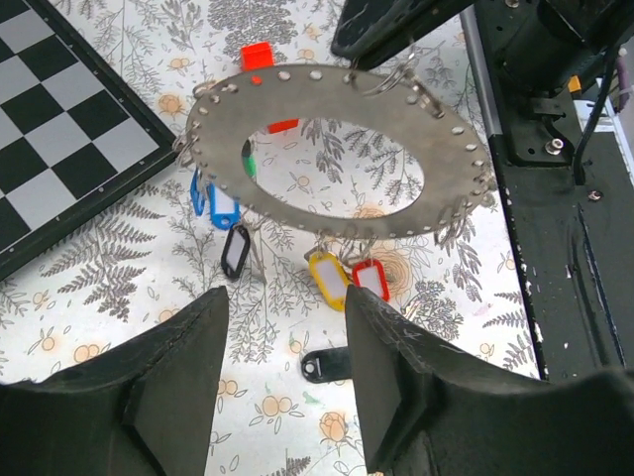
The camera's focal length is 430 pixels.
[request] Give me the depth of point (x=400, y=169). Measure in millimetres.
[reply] 367 millimeters
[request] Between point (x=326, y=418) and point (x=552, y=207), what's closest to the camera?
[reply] point (x=326, y=418)
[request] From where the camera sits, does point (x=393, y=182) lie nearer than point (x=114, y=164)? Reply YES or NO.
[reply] NO
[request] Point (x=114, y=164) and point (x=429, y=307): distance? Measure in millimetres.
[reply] 259 millimeters
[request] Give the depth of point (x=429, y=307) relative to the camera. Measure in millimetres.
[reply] 325 millimeters
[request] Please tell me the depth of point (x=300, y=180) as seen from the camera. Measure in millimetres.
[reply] 349 millimeters
